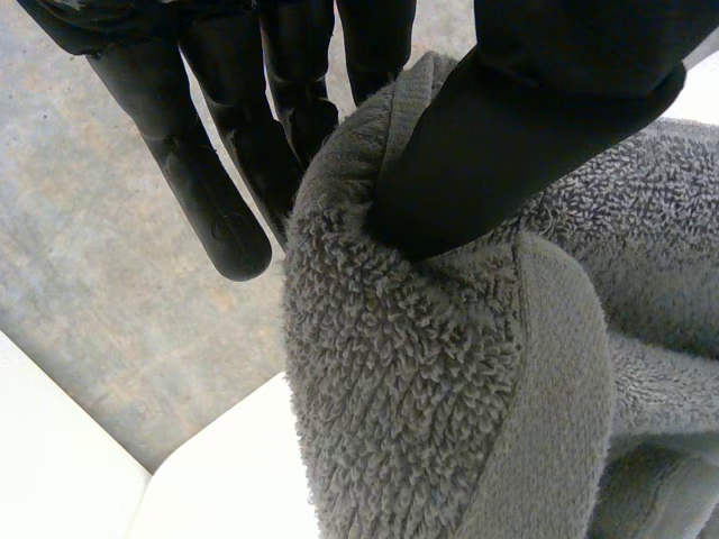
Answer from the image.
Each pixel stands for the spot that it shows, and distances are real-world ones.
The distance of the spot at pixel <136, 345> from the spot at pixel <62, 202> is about 225 mm.
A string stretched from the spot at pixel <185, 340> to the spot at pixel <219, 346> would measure 51 mm.
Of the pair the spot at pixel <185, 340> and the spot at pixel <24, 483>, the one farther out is the spot at pixel <185, 340>.
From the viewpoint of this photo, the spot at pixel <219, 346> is 685 mm away.
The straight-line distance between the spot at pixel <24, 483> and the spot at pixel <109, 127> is 449 mm.
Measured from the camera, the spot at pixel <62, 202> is 598 mm away.
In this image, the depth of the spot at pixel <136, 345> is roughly 657 mm.
